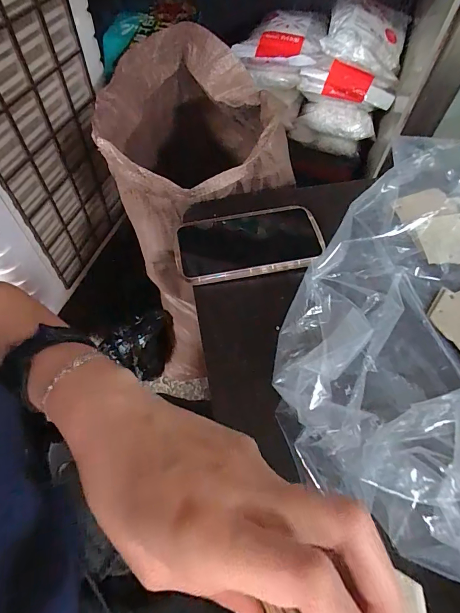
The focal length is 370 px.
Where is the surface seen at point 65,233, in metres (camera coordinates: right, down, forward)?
(-0.346, -0.159, 0.730)

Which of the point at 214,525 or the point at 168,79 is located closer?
the point at 214,525

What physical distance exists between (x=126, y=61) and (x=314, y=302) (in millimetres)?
511

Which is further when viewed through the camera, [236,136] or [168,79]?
[236,136]

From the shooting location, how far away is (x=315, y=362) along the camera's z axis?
0.326m

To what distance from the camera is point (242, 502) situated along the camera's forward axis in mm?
157

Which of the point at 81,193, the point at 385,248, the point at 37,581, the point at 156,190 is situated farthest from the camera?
the point at 81,193

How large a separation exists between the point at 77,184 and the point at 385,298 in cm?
62.0

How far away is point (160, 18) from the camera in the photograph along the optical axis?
2.559 feet

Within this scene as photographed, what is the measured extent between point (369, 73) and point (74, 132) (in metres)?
0.583

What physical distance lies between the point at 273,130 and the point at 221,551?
41.9 cm

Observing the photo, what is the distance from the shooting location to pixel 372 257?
0.372 metres

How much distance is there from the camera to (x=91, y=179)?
731mm

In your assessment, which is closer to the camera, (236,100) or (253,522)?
(253,522)

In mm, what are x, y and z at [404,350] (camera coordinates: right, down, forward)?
(157, 34, 358)

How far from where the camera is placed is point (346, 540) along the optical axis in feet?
0.490

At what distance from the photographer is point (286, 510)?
15.5cm

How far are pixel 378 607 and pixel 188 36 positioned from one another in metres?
0.736

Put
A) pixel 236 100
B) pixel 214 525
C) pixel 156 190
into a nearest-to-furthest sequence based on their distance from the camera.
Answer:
pixel 214 525 → pixel 156 190 → pixel 236 100

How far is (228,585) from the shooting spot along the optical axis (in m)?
0.143

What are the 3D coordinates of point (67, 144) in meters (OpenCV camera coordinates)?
(-0.302, -0.301, 0.616)

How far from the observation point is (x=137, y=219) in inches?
22.34

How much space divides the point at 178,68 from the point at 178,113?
137mm
